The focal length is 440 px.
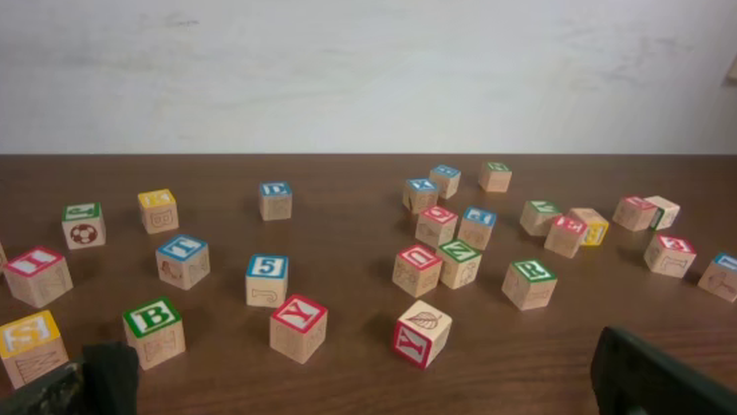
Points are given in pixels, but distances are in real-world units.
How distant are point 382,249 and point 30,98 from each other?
45.9cm

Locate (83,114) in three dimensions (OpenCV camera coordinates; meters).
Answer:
(-0.356, -0.116, 0.526)

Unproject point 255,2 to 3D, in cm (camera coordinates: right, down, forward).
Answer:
(-13.7, -24.9, 51.9)

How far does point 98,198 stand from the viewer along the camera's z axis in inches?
18.17

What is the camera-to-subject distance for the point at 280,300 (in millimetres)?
347

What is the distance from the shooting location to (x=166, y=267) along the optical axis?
351 mm

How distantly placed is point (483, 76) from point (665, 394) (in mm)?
626

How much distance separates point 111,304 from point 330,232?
21.1cm

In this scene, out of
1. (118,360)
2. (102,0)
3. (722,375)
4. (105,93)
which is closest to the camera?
(118,360)

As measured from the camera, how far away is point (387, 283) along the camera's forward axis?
0.396 m

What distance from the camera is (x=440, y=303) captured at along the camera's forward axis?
38.0cm

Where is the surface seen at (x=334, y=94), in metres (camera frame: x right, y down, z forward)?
(-0.048, -0.156, 0.599)

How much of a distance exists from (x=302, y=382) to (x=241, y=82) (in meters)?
0.405

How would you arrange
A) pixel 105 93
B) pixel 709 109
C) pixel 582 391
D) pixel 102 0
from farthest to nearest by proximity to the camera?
pixel 709 109, pixel 105 93, pixel 102 0, pixel 582 391

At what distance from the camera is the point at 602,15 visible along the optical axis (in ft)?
2.123

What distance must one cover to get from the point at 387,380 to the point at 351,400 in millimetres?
31

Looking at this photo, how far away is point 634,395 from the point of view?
3.14 inches

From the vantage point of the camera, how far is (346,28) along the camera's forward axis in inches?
22.14

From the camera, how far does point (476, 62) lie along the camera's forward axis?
2.070 feet

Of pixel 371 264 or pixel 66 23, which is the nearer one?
pixel 371 264

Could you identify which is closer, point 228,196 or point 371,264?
point 371,264

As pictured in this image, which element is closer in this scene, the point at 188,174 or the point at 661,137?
the point at 188,174

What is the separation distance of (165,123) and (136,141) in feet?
0.150
